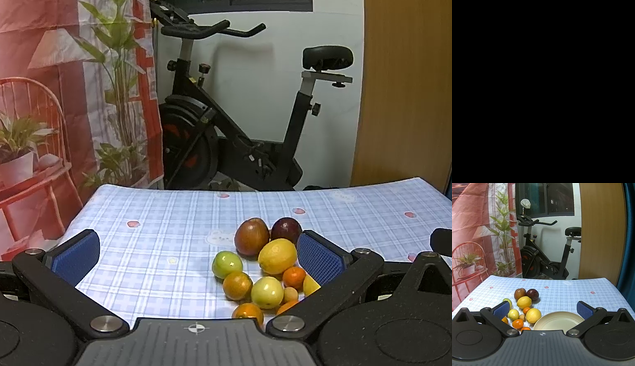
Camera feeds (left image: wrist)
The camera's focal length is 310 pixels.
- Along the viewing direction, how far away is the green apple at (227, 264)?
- 44.4 cm
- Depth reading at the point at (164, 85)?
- 158.3 cm
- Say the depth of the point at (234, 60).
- 147.9 cm
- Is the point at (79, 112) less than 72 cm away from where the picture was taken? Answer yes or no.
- No
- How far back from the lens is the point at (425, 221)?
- 57.5 cm
